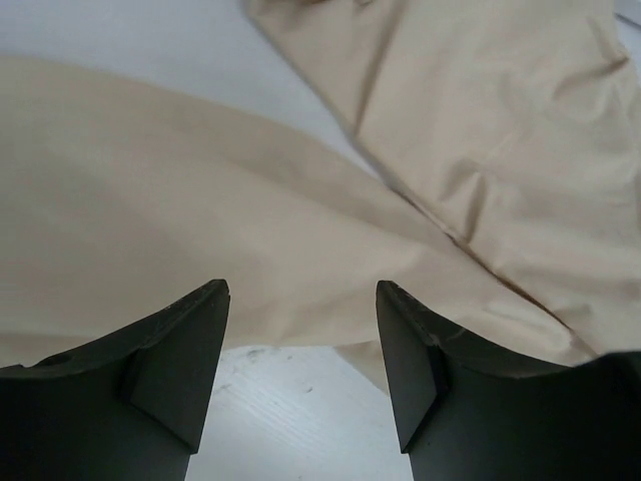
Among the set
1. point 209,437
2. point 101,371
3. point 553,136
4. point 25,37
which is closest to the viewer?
point 101,371

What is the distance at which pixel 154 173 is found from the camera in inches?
10.23

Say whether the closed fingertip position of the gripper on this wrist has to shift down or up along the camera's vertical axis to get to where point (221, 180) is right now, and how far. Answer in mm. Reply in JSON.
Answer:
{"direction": "up", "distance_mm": 61}

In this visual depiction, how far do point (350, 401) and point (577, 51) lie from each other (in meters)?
0.343

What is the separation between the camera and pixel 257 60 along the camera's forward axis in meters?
0.268

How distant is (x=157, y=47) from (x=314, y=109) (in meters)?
0.110

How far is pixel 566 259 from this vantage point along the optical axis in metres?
0.324

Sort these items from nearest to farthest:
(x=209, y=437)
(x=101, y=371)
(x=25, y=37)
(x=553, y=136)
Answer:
(x=101, y=371)
(x=25, y=37)
(x=209, y=437)
(x=553, y=136)

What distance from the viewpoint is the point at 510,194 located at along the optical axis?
319 mm

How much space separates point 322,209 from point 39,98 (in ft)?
0.632

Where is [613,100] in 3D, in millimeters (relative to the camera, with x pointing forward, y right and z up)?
(337, 253, 127)

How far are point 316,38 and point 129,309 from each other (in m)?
0.228

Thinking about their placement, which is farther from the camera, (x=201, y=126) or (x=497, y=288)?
(x=497, y=288)

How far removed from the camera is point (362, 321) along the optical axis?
0.292m

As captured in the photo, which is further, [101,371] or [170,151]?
[170,151]

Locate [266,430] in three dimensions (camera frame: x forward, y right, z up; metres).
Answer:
(0.296, -0.043, -0.140)

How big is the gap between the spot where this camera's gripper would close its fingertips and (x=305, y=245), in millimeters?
139

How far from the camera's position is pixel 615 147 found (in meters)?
0.341

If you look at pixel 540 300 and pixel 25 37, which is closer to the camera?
pixel 25 37

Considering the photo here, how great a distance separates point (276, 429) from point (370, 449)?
3.18 inches

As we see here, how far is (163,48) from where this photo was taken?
9.99 inches

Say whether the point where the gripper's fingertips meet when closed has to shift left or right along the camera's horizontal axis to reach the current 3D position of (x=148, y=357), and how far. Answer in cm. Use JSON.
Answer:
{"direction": "left", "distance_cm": 3.0}

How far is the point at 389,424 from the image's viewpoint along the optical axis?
32.0 centimetres

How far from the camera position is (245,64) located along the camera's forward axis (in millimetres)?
267

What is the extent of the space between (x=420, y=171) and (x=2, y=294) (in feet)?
0.974

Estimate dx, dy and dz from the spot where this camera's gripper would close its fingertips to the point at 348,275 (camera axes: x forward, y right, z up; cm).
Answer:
(14.1, 2.4, -0.5)

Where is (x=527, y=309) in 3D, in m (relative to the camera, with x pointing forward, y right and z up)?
(0.305, 0.160, -0.049)
